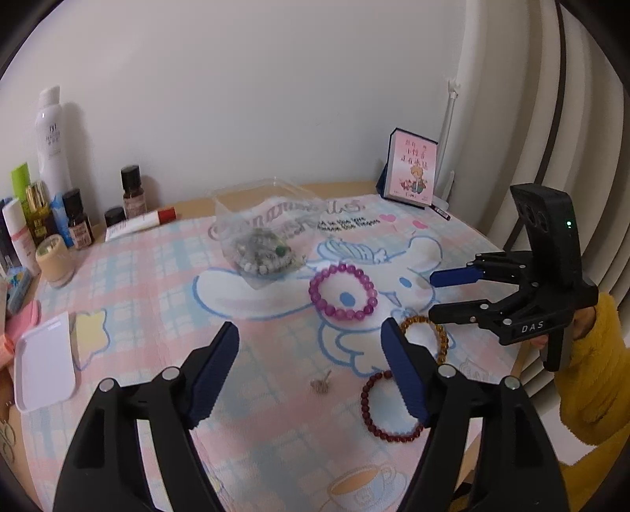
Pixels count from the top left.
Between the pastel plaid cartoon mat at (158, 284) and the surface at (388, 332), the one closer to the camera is the surface at (388, 332).
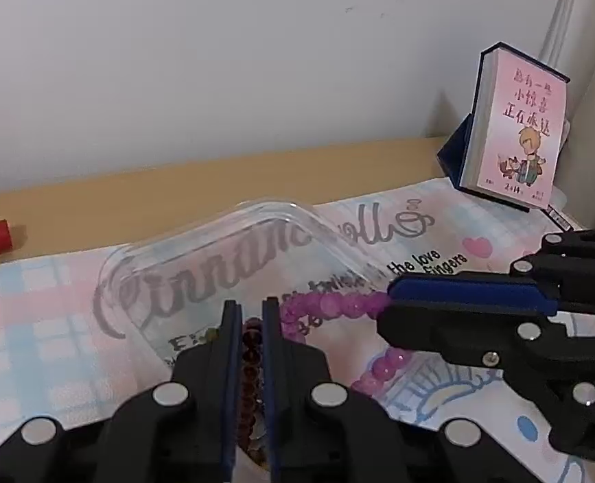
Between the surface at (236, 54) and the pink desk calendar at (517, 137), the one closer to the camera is the surface at (236, 54).
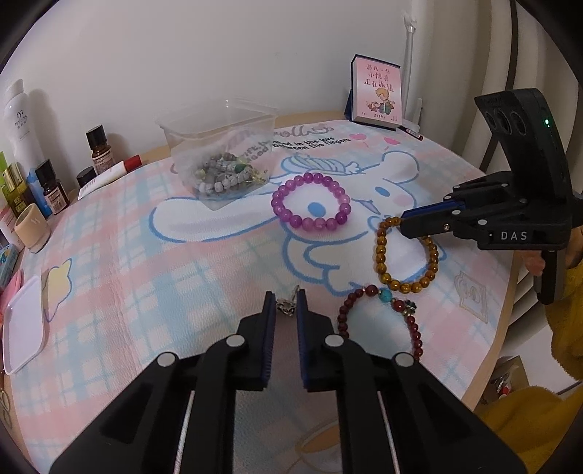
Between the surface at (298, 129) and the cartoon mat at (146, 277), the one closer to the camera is the cartoon mat at (146, 277).
